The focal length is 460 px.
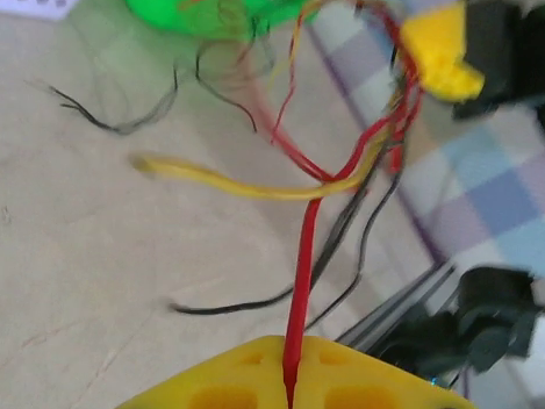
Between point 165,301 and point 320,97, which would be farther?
point 320,97

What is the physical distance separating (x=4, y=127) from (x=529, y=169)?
0.708m

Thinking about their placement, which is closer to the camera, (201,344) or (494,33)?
(494,33)

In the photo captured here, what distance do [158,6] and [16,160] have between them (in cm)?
21.6

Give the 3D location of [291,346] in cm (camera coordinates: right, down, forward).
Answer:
(0.3, 2.6, 8.3)

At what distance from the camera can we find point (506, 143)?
28.23 inches

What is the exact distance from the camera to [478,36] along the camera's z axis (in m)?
0.262

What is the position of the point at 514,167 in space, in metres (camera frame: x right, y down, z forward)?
(0.388, -0.059, 0.715)

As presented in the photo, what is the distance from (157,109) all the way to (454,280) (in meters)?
0.569

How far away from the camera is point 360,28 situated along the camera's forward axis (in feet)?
2.721

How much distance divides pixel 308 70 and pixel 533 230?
0.439 m

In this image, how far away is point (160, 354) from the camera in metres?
0.293

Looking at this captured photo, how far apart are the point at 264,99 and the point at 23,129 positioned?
0.314 meters

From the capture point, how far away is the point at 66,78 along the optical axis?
343 millimetres

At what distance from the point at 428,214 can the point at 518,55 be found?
1.780 ft

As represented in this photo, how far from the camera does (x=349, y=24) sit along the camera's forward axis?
840 mm

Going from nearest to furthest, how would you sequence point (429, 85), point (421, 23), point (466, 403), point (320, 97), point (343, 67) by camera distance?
point (466, 403) → point (421, 23) → point (429, 85) → point (320, 97) → point (343, 67)

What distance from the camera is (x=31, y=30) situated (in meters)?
0.339

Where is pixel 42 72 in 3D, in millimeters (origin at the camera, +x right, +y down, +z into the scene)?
(-166, -95, 329)

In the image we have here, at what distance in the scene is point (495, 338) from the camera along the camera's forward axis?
0.416 metres

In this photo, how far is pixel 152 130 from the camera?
0.386 meters

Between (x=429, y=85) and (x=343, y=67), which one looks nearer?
(x=429, y=85)

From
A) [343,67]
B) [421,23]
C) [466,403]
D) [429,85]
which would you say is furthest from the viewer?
[343,67]
